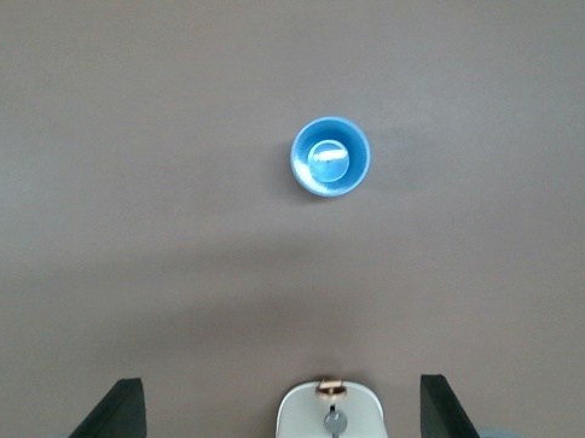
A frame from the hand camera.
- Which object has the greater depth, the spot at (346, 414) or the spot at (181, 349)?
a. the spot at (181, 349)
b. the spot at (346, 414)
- a.
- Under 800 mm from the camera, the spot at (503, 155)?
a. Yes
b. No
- a.
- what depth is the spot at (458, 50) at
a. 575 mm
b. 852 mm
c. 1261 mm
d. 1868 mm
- a.
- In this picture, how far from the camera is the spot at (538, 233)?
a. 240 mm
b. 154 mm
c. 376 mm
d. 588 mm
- d.
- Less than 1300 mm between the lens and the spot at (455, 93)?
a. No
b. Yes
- b.
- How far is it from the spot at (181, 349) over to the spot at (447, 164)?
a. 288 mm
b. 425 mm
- b.
